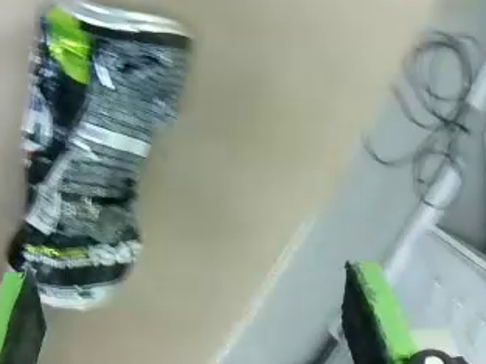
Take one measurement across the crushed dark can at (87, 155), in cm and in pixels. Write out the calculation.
Real span ≈ 12.4 cm
Edges: (54, 305), (121, 10)
Span in pixels = √((121 - 54)² + (305 - 10)²) = 303 px
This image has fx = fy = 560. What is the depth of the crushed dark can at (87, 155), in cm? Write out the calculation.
Depth = focal length × real span / span in pixels = 560 × 12.4 / 303 = 22.9 cm
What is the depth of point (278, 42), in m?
0.273
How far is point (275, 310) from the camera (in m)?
1.361
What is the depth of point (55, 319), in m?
0.289
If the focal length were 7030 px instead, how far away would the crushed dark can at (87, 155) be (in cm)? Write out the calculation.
Depth = focal length × real span / span in pixels = 7030 × 12.4 / 303 = 287.7 cm
